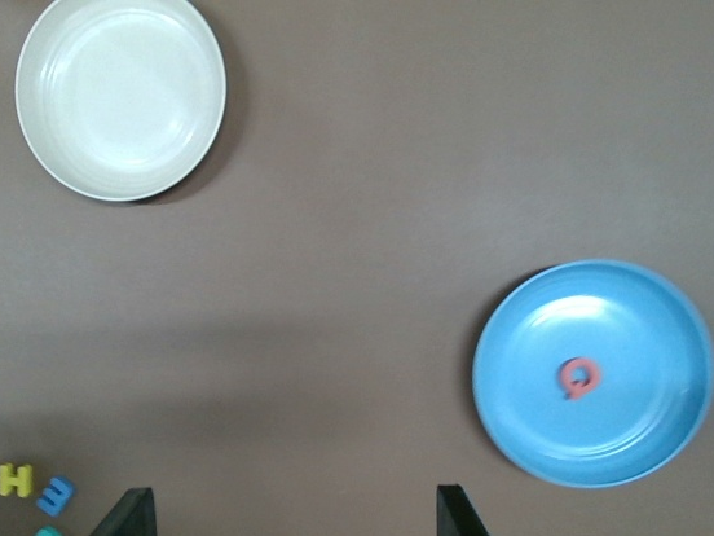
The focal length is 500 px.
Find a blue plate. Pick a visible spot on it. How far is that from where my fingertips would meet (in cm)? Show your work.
Where the fingertips would meet: pixel (297, 495), depth ≈ 16.4 cm
Blue plate: pixel (595, 361), depth ≈ 44.2 cm
Ahead = object depth - fingertip depth = 44.2 - 16.4 = 27.8 cm
Right of the fingertips ≈ 24.7 cm
Down from the fingertips ≈ -1.6 cm
Distance = sqrt(ahead^2 + right^2 + down^2) = sqrt(27.8^2 + 24.7^2 + (-1.6)^2) = 37.2 cm
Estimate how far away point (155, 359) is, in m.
0.488
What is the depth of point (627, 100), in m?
0.434
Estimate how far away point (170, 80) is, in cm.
46.4
